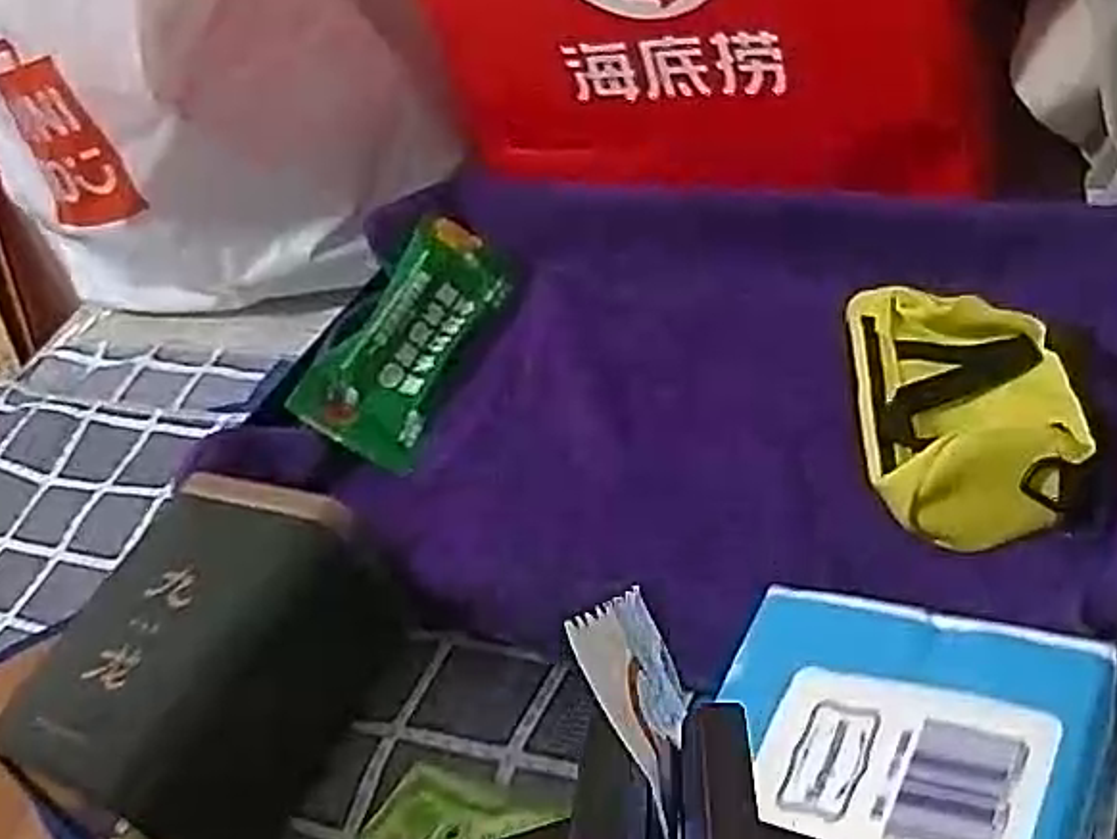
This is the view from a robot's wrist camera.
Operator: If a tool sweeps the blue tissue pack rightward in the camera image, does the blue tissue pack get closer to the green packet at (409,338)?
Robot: no
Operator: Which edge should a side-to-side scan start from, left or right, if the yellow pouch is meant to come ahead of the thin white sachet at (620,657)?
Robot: right
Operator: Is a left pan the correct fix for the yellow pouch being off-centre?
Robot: no
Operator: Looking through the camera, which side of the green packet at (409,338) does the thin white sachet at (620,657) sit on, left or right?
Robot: right
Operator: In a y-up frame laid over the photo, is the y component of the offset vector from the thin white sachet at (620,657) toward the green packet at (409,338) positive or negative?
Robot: positive
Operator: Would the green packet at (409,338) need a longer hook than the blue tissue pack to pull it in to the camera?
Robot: yes
